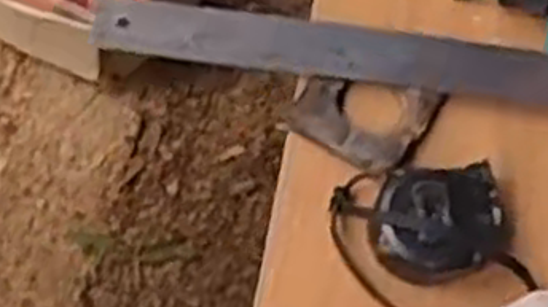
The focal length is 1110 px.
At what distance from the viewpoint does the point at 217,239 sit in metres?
1.613

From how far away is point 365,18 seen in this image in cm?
68.2

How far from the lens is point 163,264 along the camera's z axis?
1.555 metres

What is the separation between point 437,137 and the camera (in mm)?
649

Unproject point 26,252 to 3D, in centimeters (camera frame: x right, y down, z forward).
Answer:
(-34.5, 13.9, 153.3)

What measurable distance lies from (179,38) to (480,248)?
207 mm

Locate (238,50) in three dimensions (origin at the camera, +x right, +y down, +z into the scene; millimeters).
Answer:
(-21, -60, 641)

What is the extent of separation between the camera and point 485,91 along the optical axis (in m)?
0.660

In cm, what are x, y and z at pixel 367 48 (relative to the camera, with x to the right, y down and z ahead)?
(5.4, -6.1, 65.4)

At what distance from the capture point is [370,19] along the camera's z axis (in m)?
0.680

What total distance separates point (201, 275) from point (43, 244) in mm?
226

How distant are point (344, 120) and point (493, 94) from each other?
9.2cm

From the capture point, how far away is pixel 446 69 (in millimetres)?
657

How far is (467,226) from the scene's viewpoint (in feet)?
1.933

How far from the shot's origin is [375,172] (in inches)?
24.01

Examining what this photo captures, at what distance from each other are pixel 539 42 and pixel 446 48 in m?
0.056

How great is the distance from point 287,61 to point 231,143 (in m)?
1.023
